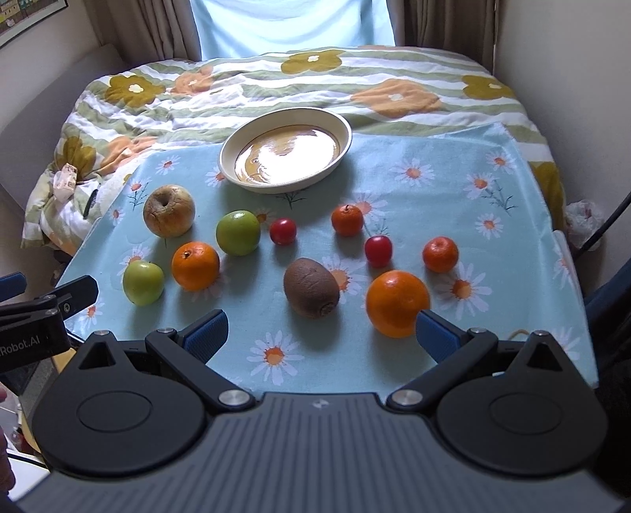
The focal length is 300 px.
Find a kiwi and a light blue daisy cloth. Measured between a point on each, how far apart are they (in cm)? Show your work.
Kiwi: pixel (310, 287), depth ≈ 27.3 cm
Light blue daisy cloth: pixel (394, 355), depth ≈ 25.6 cm
Difference across the image ≈ 10.2 cm
Depth difference = 27.3 - 25.6 = 1.7 cm
Distance = √(difference across the image² + depth difference²) = √(10.2² + 1.7²) = 10.3 cm
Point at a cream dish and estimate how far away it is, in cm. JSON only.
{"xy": [347, 130], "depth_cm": 41.2}
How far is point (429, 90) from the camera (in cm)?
86.3
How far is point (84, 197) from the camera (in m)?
0.810
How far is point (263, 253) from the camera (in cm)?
34.7
